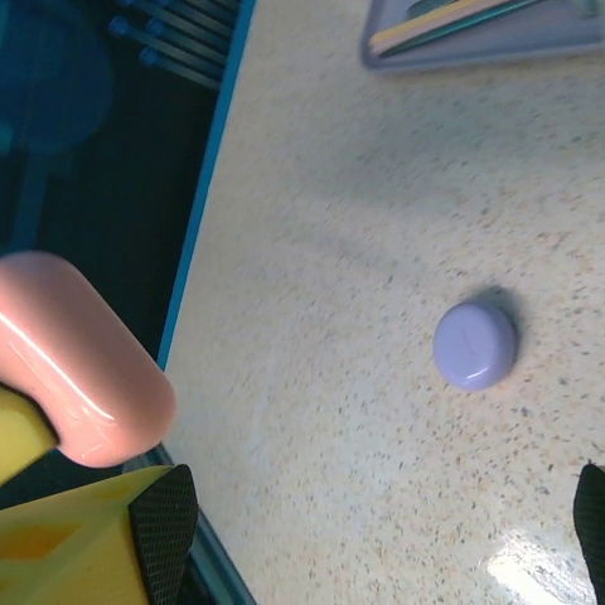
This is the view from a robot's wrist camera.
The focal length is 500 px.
### In standard image coordinates, is the x value of the lavender case at <477, 344> less than half the image width?
A) no
B) yes
A

### Would turning the camera right reduce the error in centring the lavender case at <477, 344>?
A) yes
B) no
A

### If you stood opposite the camera facing the lens, which side is the pink case at <66, 358> on, right or left?
A) right
B) left
A

